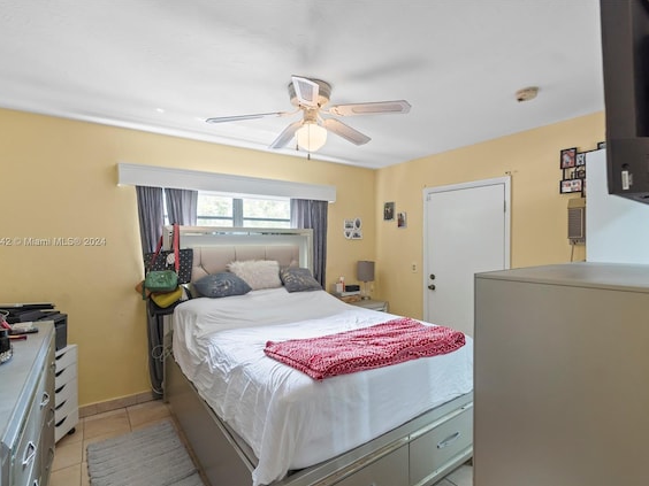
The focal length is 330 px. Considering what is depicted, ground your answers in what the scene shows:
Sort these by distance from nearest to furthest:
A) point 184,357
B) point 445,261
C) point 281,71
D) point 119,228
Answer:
point 281,71 → point 184,357 → point 119,228 → point 445,261

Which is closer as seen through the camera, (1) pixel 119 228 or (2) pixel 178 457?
(2) pixel 178 457

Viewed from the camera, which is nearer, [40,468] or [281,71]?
[40,468]

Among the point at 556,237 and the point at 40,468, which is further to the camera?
the point at 556,237

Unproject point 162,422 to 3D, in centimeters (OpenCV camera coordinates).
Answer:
(-135, 150, 274)

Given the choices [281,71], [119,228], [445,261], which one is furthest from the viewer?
[445,261]

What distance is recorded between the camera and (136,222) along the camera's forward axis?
3.06 m

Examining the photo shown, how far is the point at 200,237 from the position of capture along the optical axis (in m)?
3.33

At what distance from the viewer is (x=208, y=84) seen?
2171 millimetres

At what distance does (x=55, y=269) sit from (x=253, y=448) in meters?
2.36

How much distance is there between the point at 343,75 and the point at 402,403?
1.96 meters

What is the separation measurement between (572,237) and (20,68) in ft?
13.1

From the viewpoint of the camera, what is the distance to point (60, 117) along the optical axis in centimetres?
273

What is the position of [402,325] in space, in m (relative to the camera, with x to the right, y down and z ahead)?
(0.59, 0.63, 2.49)

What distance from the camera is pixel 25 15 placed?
4.99ft

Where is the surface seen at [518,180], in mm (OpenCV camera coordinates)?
(1839, -587, 3093)

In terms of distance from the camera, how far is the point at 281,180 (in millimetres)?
3737

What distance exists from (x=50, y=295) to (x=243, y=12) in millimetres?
2688

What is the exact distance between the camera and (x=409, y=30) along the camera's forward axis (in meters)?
1.62

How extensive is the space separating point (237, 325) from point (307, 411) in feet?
3.98

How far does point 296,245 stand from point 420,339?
2160mm

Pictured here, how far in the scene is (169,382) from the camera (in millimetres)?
2918

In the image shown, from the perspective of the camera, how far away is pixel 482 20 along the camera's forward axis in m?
1.54
